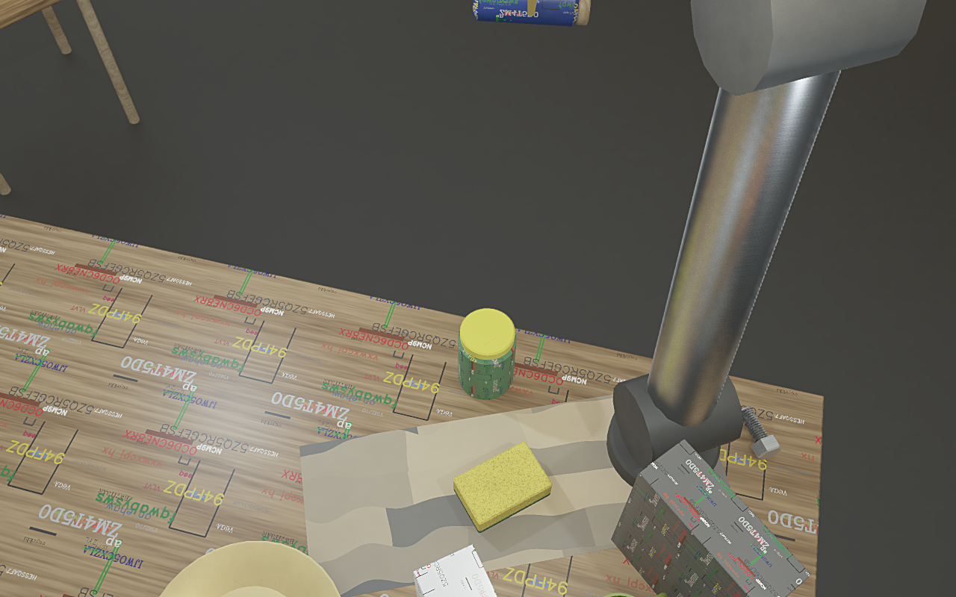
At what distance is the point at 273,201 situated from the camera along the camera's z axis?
7.532ft

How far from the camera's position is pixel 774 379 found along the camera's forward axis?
6.637 ft

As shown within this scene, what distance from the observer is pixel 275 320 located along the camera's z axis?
1.26m

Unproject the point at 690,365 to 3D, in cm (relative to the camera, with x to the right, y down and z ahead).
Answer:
(22.1, 7.0, 92.3)

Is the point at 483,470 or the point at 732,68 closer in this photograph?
the point at 732,68

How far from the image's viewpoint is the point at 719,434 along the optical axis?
40.69 inches

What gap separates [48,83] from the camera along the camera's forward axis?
2526mm

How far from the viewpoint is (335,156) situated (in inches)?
93.87

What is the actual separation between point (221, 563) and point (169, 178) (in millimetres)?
1517

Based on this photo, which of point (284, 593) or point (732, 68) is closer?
point (732, 68)

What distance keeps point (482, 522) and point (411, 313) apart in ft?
1.09

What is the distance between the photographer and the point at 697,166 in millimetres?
2381

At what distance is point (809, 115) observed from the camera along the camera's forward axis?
2.169ft

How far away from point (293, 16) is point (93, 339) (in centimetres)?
172.7

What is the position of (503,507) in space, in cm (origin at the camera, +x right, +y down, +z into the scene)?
(3.1, 25.3, 107.2)

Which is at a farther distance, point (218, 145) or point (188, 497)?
point (218, 145)

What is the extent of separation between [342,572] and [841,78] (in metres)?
2.17
